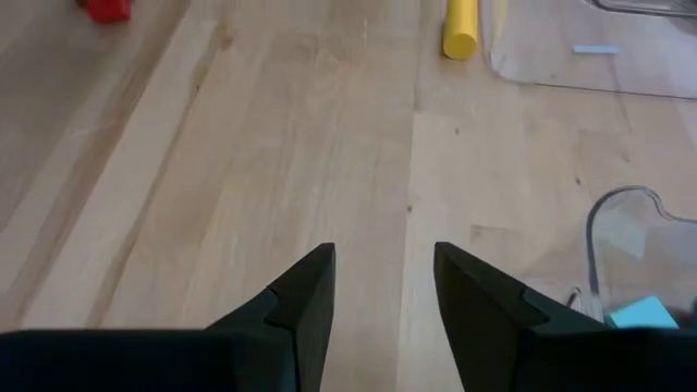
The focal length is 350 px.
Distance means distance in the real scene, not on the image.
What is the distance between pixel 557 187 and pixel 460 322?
23.5 centimetres

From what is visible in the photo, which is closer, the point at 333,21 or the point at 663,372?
the point at 663,372

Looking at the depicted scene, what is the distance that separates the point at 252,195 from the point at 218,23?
7.86 inches

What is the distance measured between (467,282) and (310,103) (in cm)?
25.3

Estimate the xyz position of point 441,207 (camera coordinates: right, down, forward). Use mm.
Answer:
(68, 6, 264)

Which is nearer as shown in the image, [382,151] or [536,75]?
[382,151]

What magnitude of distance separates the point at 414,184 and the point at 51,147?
286 millimetres

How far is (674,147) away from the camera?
294 millimetres

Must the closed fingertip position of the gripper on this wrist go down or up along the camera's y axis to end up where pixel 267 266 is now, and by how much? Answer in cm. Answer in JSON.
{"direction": "down", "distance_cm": 2.7}

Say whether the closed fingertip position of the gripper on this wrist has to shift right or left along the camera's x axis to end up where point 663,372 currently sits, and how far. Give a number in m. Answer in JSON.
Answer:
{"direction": "right", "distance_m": 0.022}

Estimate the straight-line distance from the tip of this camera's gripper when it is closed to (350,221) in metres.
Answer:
0.148

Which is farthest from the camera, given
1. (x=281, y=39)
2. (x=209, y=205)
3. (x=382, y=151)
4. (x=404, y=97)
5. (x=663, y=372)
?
(x=281, y=39)

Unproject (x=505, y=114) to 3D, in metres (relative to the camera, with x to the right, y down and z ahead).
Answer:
(0.134, -0.073, 0.305)

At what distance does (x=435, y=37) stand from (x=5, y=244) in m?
0.387

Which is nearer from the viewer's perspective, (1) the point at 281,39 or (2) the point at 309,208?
(2) the point at 309,208

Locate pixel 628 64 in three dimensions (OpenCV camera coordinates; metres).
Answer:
(0.267, -0.130, 0.336)

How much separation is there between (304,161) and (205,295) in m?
0.119

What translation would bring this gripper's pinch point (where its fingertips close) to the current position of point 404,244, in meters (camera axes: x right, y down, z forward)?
(0.027, 0.013, 0.141)

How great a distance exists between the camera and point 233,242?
24.6cm

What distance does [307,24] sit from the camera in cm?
35.0

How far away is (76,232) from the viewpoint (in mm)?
245

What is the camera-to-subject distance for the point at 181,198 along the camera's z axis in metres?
0.260

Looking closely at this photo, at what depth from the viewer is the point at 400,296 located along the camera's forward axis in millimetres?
233

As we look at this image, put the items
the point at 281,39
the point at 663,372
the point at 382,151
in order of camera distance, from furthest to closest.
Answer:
the point at 281,39 > the point at 382,151 > the point at 663,372

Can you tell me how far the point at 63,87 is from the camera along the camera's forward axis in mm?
303

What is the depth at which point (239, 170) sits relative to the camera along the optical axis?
0.894ft

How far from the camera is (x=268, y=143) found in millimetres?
284
